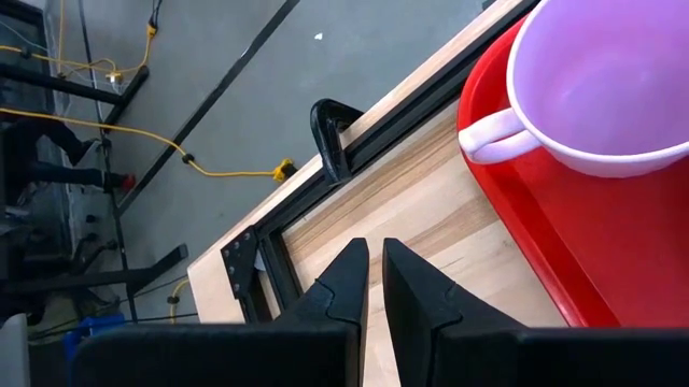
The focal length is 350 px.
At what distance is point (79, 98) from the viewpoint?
3325mm

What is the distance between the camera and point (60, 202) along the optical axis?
10.431 ft

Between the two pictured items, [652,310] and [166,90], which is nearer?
[652,310]

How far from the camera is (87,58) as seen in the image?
125.88 inches

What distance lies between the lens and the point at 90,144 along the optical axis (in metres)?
3.04

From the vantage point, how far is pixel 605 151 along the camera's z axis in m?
0.21

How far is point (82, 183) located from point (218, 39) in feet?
5.66

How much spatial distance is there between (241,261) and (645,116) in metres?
0.35

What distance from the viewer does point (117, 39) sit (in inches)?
114.66

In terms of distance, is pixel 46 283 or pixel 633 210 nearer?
pixel 633 210

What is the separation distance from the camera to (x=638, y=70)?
0.634 ft

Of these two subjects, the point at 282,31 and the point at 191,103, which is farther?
the point at 191,103

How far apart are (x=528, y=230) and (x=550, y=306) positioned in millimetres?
52

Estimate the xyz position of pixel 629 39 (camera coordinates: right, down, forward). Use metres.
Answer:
(0.146, -0.081, 0.178)

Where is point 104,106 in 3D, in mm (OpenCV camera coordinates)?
(-2072, -775, 2965)

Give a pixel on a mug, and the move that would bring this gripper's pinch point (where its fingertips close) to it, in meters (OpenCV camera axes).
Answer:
(603, 86), offset (0.143, -0.085, 0.096)

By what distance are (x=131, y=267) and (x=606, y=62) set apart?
2888 mm

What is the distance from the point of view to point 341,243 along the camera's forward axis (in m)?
0.33
